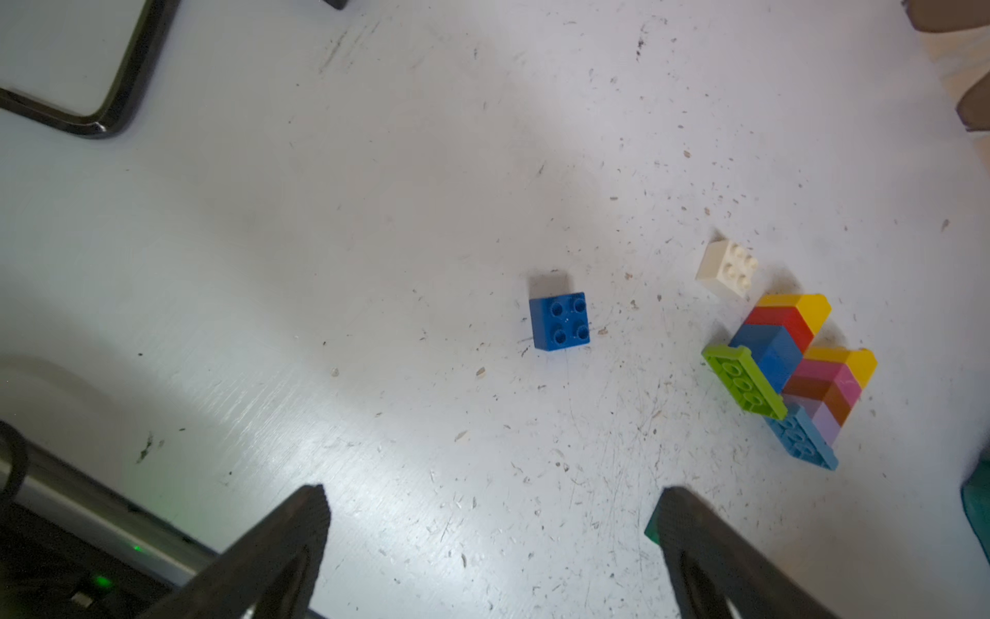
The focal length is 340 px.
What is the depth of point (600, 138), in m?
0.247
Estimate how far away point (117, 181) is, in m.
0.167
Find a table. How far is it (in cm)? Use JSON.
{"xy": [321, 241], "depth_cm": 19.3}
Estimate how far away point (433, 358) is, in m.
0.212
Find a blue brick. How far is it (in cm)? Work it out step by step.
Pixel: (560, 321)
Edges: (556, 296), (563, 349)
Span in the image = √((563 − 556)² + (349 − 296)²) = 53 px
Real span ≈ 3.1 cm
Distance from the camera = focal length × real span / span in the image = 340 × 3.1 / 53 = 19.9 cm
